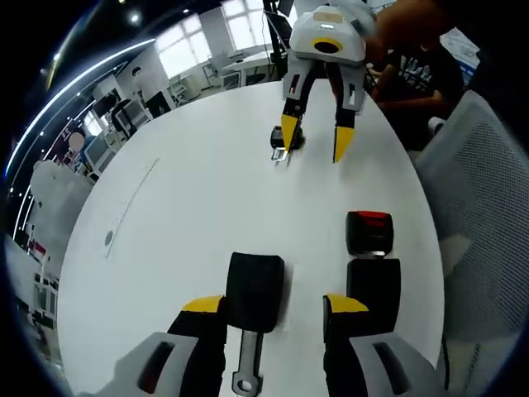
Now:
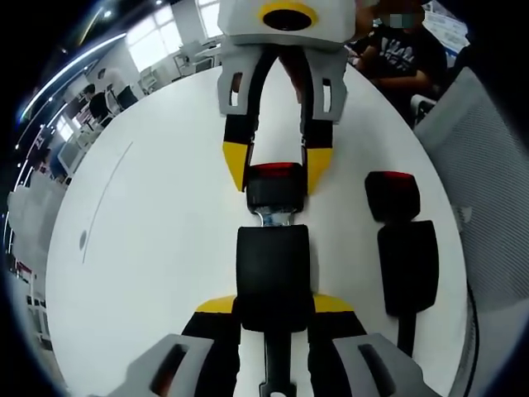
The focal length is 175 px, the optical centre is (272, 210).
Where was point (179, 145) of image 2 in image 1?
[202, 166]
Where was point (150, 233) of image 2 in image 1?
[171, 238]
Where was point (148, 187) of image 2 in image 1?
[173, 199]
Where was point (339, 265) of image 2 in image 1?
[310, 285]
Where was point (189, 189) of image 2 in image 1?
[206, 208]
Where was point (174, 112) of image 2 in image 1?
[201, 130]
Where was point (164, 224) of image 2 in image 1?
[183, 233]
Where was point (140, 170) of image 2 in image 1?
[168, 183]
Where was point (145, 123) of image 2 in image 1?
[175, 137]
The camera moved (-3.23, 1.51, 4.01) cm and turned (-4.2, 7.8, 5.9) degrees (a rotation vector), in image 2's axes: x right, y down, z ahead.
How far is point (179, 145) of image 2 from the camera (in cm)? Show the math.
Same point in image 1: (202, 166)
Lens distortion: too large to triangulate
Depth by eye ≈ 23.8 cm
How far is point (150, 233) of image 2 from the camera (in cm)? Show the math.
Same point in image 1: (171, 238)
Lens distortion: too large to triangulate
Depth by eye ≈ 17.1 cm
